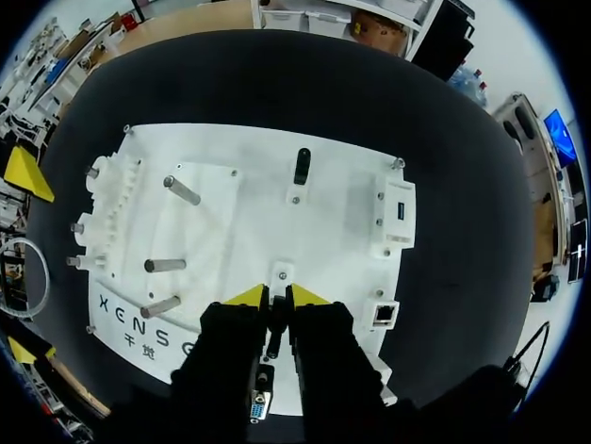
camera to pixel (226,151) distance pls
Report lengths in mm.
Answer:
Looks like 150mm.
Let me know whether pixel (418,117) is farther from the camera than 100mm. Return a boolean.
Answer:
True
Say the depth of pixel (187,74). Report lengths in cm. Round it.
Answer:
Its depth is about 17cm.
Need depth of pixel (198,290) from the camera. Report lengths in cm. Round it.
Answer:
Looks like 13cm.
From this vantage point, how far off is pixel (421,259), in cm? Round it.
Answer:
The depth is 15cm.
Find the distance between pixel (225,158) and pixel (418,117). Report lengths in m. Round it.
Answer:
It's about 0.22m.
